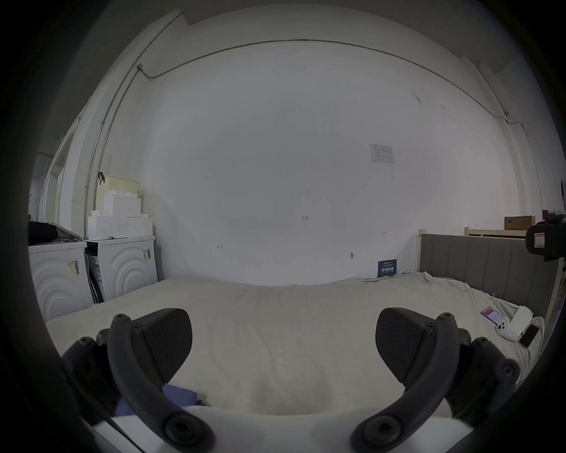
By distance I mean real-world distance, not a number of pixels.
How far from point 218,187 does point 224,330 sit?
3.308 ft

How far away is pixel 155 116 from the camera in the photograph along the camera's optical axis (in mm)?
1262

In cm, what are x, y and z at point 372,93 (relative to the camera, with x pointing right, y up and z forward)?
(84.7, 127.6, 110.2)

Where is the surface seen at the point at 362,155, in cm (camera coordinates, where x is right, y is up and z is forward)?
(61.3, 55.2, 112.7)

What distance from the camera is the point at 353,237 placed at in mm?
1132

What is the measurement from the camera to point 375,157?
1.120 m

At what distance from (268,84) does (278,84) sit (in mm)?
94

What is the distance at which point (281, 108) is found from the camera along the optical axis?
1163 millimetres

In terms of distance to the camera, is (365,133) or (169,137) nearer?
(365,133)

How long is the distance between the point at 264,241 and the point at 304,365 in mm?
883

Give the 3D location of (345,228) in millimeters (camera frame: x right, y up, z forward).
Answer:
(442, -9, 1137)

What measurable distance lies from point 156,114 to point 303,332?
7.882ft

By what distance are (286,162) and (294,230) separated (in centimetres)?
50.3

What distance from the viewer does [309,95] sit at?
1144 mm

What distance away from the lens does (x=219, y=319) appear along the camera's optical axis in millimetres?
602

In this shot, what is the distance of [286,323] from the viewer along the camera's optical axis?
0.599 m

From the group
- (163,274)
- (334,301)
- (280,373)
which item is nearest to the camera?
(280,373)

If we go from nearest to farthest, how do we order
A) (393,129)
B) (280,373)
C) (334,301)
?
(280,373), (334,301), (393,129)

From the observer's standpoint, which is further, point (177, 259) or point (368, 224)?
point (177, 259)

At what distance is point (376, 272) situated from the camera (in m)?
1.117

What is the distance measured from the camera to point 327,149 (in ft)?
3.754

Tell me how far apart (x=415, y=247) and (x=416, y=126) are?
3.826ft

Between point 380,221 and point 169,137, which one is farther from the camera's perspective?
point 169,137
